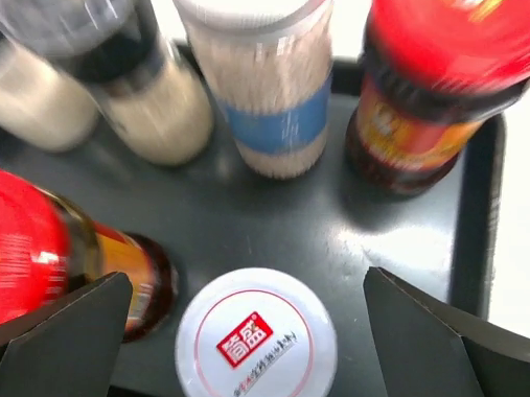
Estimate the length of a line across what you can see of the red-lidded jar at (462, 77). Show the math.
Actual size ≈ 5.5 cm
Edges: (363, 59), (526, 89)
Size in the image = √((526 − 363)² + (89 − 59)²) = 166 px
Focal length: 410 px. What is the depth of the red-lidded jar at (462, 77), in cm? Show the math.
Depth = focal length × actual size / size in the image = 410 × 5.5 / 166 = 13.6 cm
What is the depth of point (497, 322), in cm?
23.4
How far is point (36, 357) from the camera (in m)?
0.087
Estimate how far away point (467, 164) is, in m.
0.251
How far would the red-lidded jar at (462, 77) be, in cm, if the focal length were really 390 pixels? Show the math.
Depth = focal length × actual size / size in the image = 390 × 5.5 / 166 = 12.9 cm
